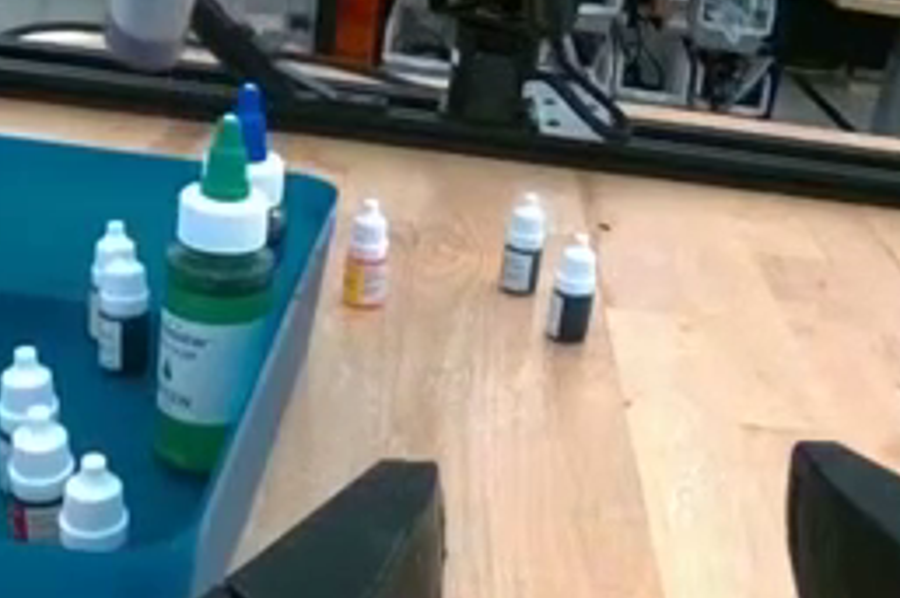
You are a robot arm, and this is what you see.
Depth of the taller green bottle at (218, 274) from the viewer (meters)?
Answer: I'd say 0.347 m.
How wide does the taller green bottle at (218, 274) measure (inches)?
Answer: 1.2 in or so.
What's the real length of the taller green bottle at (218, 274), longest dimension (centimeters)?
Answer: Approximately 11.2 cm.
